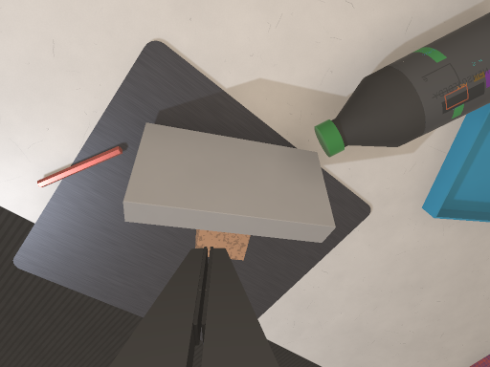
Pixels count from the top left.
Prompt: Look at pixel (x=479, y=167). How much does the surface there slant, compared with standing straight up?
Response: Around 90 degrees.

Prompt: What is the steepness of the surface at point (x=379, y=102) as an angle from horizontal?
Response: Around 49 degrees.

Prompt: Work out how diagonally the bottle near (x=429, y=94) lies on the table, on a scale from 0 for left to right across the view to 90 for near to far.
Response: Around 27 degrees.

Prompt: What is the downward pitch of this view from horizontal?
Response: Around 62 degrees.

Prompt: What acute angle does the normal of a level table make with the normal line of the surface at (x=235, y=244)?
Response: Around 0 degrees.

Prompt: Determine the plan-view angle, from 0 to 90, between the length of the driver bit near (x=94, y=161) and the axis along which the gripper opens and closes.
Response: Around 22 degrees.

